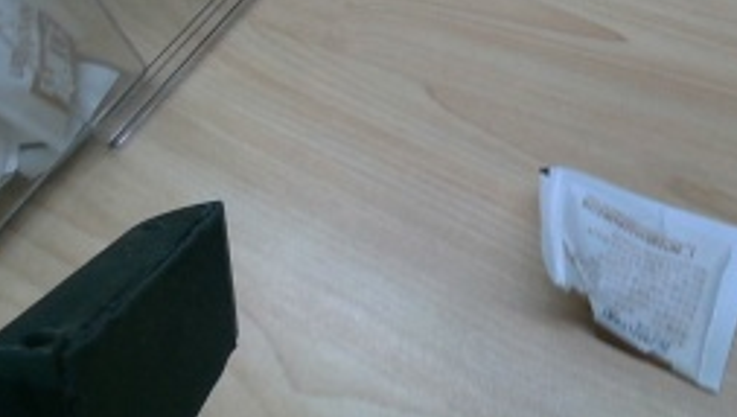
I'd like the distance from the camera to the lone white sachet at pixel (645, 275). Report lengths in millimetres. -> 168
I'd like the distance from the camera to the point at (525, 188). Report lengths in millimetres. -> 198
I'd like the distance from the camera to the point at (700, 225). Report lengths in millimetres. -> 177
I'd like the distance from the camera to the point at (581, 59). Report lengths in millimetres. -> 219
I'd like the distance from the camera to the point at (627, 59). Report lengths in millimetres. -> 215
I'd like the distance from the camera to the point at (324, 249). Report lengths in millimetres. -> 202
